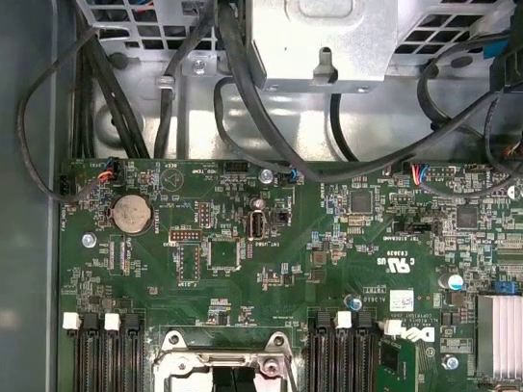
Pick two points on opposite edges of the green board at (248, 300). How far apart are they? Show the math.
True size ≈ 22.5 cm
Edges: (60, 288), (475, 315)
Apparent size = √((475 − 60)² + (315 − 288)²) = 416 px
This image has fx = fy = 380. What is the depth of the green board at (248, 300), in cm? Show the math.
Depth = focal length × true size ÷ apparent size = 380 × 22.5 ÷ 416 = 20.6 cm
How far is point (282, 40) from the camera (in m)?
0.125
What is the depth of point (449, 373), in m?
0.204
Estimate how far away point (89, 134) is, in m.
0.220
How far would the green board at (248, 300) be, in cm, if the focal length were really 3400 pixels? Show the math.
Depth = focal length × true size ÷ apparent size = 3400 × 22.5 ÷ 416 = 183.9 cm
